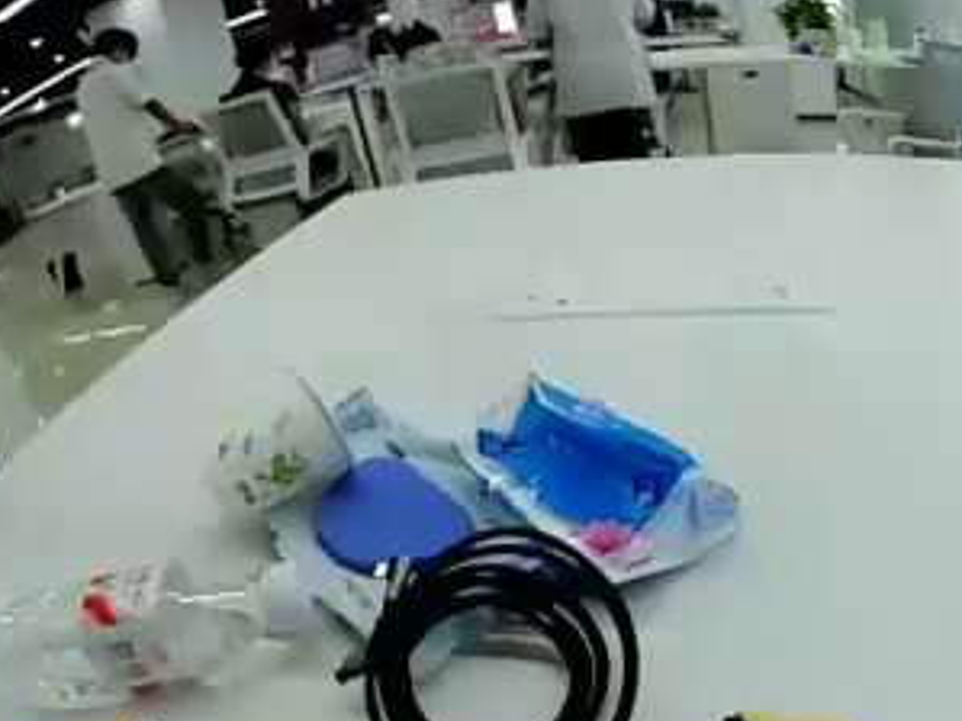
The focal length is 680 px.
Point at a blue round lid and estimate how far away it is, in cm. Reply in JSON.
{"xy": [378, 516], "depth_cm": 38.1}
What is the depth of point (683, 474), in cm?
29.8
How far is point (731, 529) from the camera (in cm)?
31.3
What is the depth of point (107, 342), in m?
3.363
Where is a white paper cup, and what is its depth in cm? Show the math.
Location: (284, 452)
Edge pixels: (219, 499), (327, 413)
Size in pixels = sqrt((327 - 219)^2 + (499 - 413)^2) = 138 px
Real size ≈ 8.0 cm
Distance from the camera = focal length * real size / size in pixels = 680 * 8.0 / 138 = 39.4 cm
